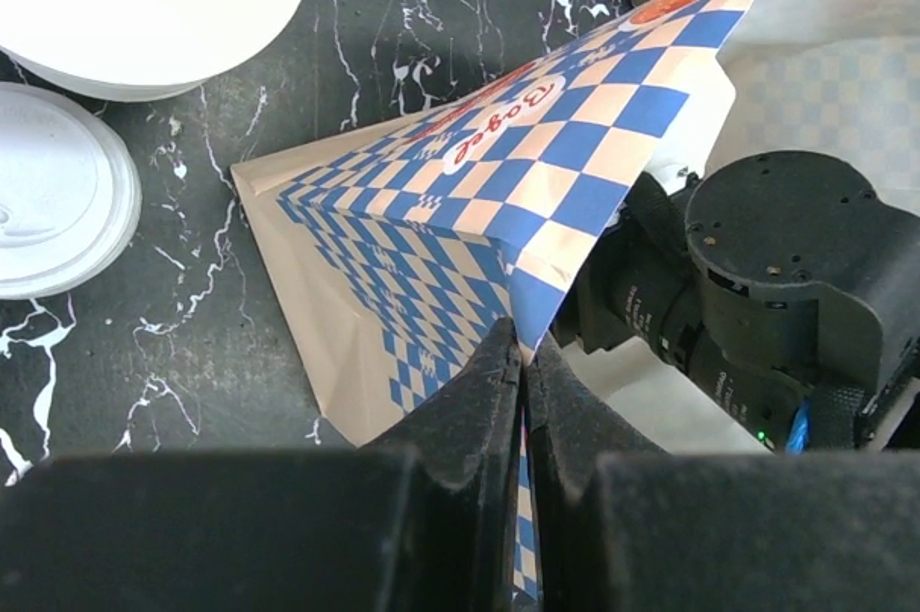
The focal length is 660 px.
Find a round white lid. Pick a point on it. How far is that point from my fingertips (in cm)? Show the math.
Where the fingertips would meet: pixel (521, 332), depth ≈ 14.9 cm
Round white lid: pixel (20, 176), depth ≈ 26.3 cm
Forward = object depth − fingertip depth = 26.3 − 14.9 = 11.4 cm
Right of the fingertips ≈ -20.5 cm
Down from the fingertips ≈ -4.9 cm
Distance = √(forward² + right² + down²) = √(11.4² + (-20.5)² + (-4.9)²) = 24.0 cm
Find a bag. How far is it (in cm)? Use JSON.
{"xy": [403, 259], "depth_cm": 18.6}
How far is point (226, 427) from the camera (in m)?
0.355
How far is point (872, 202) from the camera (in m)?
0.186
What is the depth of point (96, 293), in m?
0.315
